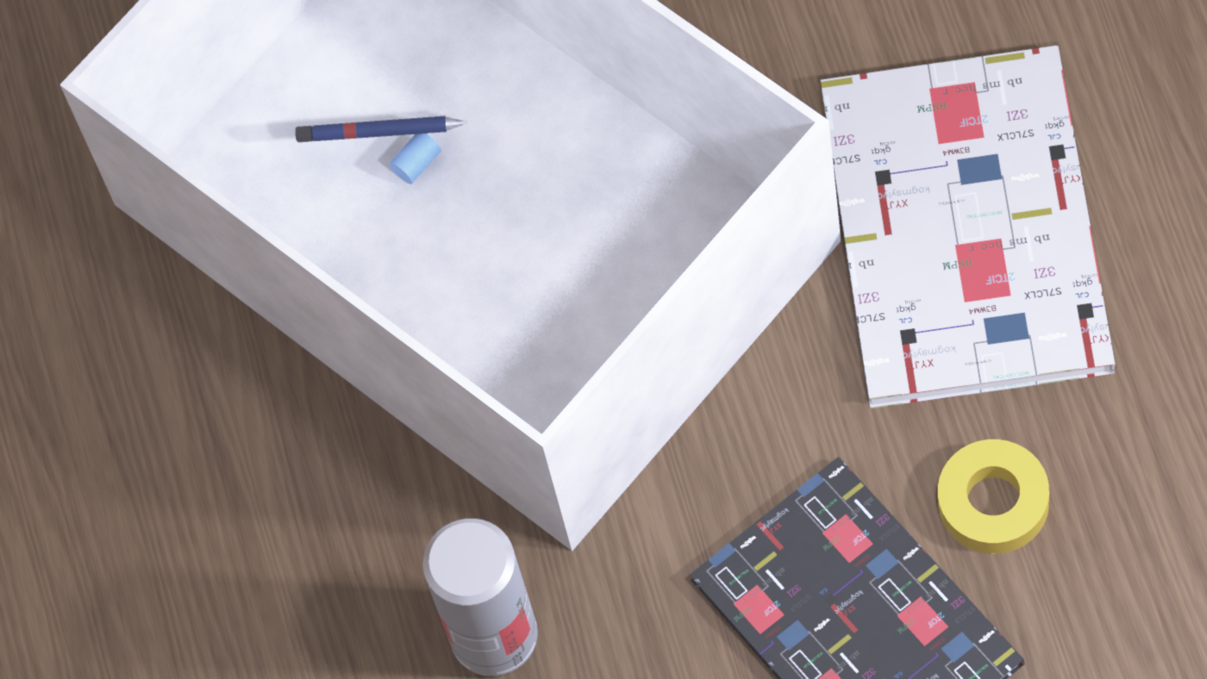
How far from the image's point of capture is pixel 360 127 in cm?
275.1

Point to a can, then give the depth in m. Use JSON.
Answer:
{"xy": [480, 596], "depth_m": 2.513}

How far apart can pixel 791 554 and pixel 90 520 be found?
0.43 m

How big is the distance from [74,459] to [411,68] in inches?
13.04

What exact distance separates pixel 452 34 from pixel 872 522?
1.419 ft

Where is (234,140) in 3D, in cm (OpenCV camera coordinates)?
(-23.4, -12.7, 278.9)

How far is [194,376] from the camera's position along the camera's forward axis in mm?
2730

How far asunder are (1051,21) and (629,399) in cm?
40.6

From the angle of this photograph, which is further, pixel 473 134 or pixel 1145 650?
pixel 473 134

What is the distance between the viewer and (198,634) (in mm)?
2662

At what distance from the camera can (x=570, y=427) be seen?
8.281 feet

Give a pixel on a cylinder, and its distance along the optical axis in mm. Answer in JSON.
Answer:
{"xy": [415, 157], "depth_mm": 2751}

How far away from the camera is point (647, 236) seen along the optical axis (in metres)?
2.74

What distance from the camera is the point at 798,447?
2674mm

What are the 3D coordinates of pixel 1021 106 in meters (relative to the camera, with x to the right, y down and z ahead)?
(0.260, -0.145, 2.734)

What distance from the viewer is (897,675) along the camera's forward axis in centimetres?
260.0

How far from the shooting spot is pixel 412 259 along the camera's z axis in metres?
2.74
